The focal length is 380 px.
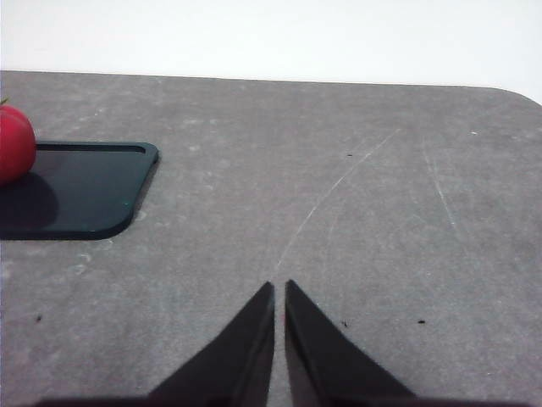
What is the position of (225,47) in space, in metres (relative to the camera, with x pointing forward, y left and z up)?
(0.646, 0.088, 0.260)

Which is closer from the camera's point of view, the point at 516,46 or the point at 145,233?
the point at 145,233

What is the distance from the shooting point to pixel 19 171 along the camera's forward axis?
34.7 cm

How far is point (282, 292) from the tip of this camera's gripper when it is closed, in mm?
155

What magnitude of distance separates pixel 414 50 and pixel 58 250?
62.1cm

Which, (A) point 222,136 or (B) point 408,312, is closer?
(B) point 408,312

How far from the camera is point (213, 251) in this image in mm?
306

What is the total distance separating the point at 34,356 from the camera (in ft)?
0.729

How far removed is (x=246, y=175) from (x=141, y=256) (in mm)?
149

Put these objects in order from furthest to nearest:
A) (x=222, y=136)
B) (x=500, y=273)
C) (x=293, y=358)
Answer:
(x=222, y=136), (x=500, y=273), (x=293, y=358)

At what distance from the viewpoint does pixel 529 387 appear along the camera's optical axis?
22.3 cm

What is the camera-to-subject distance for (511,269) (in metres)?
0.306

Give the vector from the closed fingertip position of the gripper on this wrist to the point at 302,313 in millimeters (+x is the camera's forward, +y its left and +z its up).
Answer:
(-25, -5, 1)

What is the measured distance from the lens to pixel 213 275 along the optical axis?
283 millimetres

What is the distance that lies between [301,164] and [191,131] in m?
0.156

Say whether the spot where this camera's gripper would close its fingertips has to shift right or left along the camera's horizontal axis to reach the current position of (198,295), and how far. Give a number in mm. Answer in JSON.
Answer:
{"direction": "left", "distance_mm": 56}

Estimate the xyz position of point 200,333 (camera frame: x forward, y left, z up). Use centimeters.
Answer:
(24.2, 4.9, -8.3)

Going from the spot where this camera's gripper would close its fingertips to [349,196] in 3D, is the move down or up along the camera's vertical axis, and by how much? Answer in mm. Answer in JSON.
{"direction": "up", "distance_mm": 36}

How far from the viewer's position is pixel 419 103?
62.6cm

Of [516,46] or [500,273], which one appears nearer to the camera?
[500,273]

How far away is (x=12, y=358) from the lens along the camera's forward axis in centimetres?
22.0

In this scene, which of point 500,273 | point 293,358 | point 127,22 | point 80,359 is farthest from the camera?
point 127,22

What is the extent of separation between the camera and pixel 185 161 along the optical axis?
424mm

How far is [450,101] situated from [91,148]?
21.65 inches

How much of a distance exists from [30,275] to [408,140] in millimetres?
437

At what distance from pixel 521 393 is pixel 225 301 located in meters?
0.186

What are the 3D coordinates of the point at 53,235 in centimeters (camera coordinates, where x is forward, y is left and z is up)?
(30.6, 17.8, -2.6)
